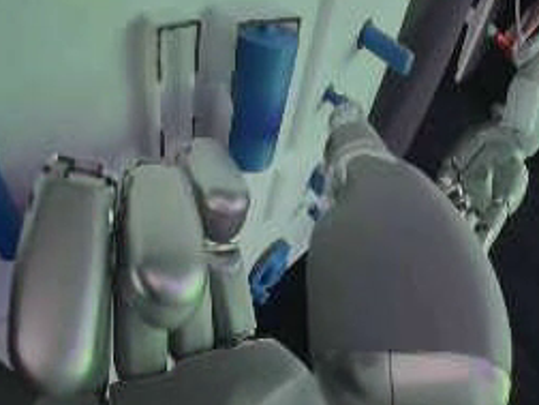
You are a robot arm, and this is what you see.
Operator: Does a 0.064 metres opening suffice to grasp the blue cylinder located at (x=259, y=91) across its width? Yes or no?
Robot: Yes.
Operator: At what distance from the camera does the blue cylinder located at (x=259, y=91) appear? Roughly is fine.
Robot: 0.13 metres.
